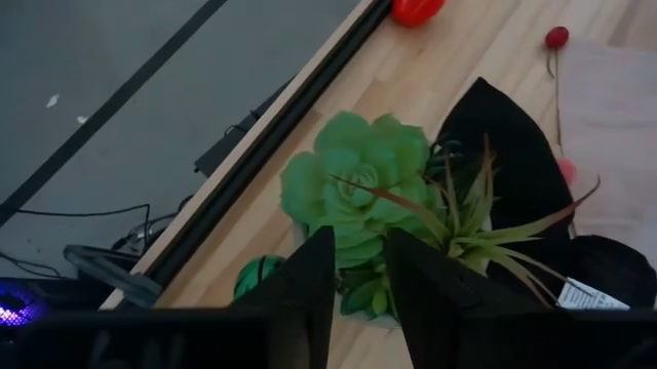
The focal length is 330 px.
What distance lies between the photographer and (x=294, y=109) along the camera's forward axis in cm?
38.4

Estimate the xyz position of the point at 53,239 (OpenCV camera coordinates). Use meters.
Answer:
(-1.014, 0.190, 1.202)

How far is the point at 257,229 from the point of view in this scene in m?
0.350

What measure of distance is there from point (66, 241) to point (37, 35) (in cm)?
101.8

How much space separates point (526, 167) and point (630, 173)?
0.464 ft

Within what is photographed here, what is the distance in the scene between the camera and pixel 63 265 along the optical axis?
3.831 feet

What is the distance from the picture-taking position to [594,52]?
0.403 metres

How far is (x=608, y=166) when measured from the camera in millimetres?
358

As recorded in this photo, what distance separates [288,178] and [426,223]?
8.6cm

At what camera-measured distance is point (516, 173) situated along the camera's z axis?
1.042 ft

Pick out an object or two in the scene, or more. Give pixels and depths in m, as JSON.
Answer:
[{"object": "black cloth", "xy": [503, 145], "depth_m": 0.343}, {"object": "small white tag", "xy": [584, 295], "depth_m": 0.264}]

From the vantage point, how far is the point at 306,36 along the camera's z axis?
4.765 feet

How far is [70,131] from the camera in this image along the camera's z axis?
1342 millimetres

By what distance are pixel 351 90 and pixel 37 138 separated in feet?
5.046

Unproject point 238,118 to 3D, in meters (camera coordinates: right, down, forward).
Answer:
(-0.369, -0.278, 1.330)

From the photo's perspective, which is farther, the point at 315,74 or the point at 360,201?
the point at 315,74

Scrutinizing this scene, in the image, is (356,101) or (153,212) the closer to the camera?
(356,101)

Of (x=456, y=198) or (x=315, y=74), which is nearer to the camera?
(x=456, y=198)
